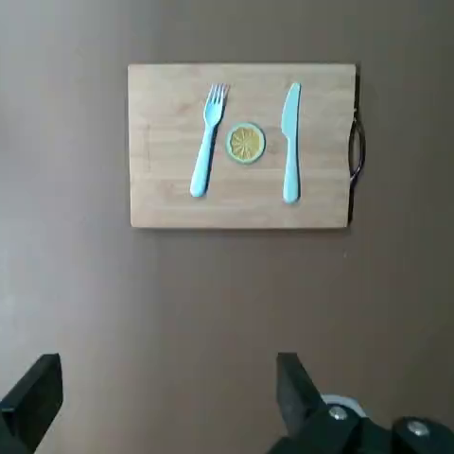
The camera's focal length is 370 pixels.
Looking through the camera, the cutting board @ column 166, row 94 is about 0.543 meters away.
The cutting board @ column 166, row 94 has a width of 0.329 meters.
